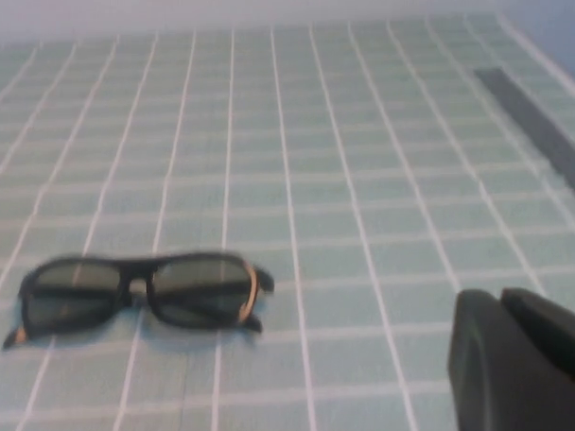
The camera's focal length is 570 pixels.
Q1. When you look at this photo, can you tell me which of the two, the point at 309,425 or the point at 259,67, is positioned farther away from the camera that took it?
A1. The point at 259,67 is further.

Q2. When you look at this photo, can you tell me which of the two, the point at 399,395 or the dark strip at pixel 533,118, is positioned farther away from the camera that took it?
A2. The dark strip at pixel 533,118 is further.

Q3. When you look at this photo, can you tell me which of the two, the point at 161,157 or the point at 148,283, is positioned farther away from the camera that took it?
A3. The point at 161,157 is further.

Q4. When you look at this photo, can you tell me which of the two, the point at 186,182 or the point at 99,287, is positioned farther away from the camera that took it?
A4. The point at 186,182 is further.

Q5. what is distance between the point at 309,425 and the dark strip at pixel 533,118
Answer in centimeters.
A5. It comes to 41.0 cm.

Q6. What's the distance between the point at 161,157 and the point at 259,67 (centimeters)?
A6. I'd say 22.5 cm.

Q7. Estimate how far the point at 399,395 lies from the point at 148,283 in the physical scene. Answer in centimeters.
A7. It comes to 16.1 cm.

